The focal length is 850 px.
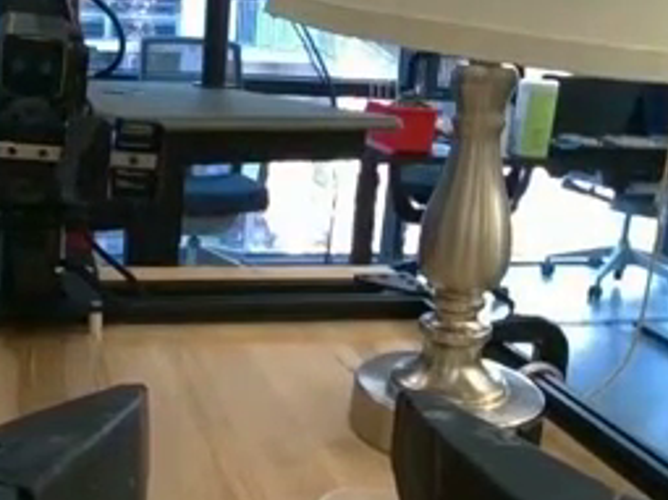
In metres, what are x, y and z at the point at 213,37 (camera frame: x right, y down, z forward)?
(-0.222, -0.383, 1.541)

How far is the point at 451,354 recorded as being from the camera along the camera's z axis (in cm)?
56.6

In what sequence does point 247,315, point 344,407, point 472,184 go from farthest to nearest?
point 247,315 > point 344,407 > point 472,184

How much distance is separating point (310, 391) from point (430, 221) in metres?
0.164

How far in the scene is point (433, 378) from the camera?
22.43 inches

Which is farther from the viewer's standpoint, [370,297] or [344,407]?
[370,297]

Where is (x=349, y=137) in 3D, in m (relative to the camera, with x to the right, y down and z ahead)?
(0.016, -0.156, 1.213)

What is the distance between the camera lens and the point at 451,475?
0.292 feet

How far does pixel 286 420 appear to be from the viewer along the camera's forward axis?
0.578 meters

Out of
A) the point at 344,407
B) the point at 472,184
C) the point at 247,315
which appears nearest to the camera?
the point at 472,184

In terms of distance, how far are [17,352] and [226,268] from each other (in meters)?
0.280

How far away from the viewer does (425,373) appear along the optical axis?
576 millimetres

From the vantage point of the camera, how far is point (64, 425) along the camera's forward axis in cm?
8.5

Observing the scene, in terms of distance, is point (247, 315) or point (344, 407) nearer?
point (344, 407)

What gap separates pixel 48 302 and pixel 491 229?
1.240 ft

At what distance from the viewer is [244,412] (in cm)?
58.4

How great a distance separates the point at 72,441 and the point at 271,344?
25.17 inches

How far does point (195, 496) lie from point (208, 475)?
0.084ft

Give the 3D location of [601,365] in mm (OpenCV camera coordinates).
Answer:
(962, 429, 3306)

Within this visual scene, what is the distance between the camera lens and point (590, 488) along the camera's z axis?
8.0 cm

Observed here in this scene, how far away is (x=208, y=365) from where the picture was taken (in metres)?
0.661

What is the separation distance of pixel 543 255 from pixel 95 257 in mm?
3207
